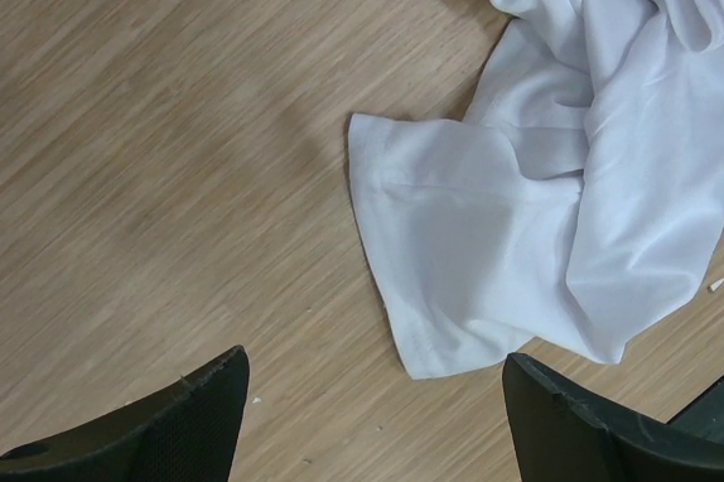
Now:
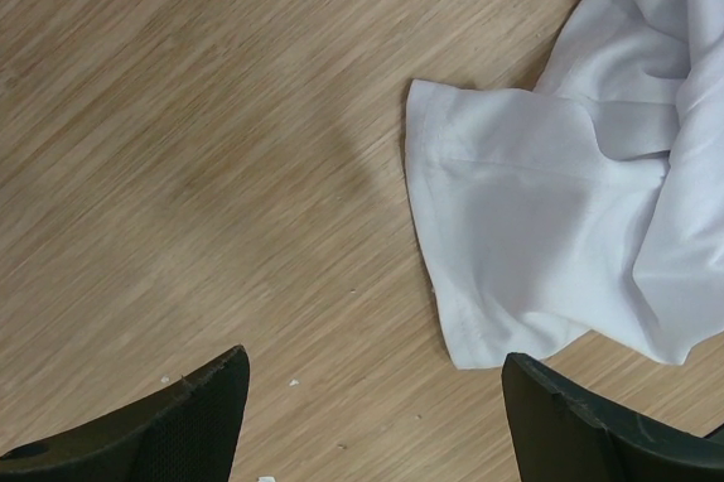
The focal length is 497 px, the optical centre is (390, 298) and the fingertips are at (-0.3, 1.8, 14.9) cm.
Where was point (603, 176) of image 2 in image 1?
[523, 194]
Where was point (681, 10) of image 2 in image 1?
[582, 48]
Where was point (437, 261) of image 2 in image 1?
[386, 278]
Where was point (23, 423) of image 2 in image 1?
out of view
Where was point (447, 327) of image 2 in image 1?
[399, 340]
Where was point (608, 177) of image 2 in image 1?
[528, 195]
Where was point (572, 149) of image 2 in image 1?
[495, 171]
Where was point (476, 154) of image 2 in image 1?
[413, 178]
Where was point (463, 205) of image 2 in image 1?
[406, 224]
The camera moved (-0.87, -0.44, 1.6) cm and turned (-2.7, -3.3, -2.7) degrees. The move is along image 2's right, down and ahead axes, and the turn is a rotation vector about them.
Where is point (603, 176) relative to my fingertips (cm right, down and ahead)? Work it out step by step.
Match in image 1: (523, 194)
Lens distortion: small
Without the rotation = (523, 194) rotated by (2.7, 3.3, 2.7) degrees = (561, 174)
Disparity in x = 561 - 603 = -42 px
Pixels from centre = 561 - 390 = 171 px
Depth = (focal length × move right - pixels from centre × move ahead) / disparity = (497 × (-0.87) - 171 × 1.6) / (-42) = (-432.39 - 273.6) / (-42) = -705.99 / (-42) = 16.8 cm
Right of the camera = (x - centre x) × depth / focal length = (603 - 390) × 16.8 / 497 = 7.2 cm
Down from the camera = (y - centre y) × depth / focal length = (176 - 298) × 16.8 / 497 = -4.1 cm
From the fingertips = (right, down, depth) - fingertips = (7.2, -4.1, 16.8) - (-0.3, 1.8, 14.9) = (7.5, -5.9, 1.9) cm
Between the fingers? no
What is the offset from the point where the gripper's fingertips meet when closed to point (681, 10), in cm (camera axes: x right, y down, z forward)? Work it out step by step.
Match in image 1: (582, 48)
Lens distortion: small
Without the rotation = (582, 48) rotated by (2.7, 3.3, 2.7) degrees = (634, 22)
Disparity in x = 634 - 681 = -47 px
Pixels from centre = 634 - 390 = 244 px
Depth = (focal length × move right - pixels from centre × move ahead) / disparity = (497 × (-0.87) - 244 × 1.6) / (-47) = (-432.39 - 390.4) / (-47) = -822.79 / (-47) = 17.5 cm
Right of the camera ≈ 10.4 cm
Down from the camera ≈ -10.3 cm
From the fingertips = (right, down, depth) - fingertips = (10.4, -10.3, 17.5) - (-0.3, 1.8, 14.9) = (10.7, -12.1, 2.6) cm
Between the fingers? no
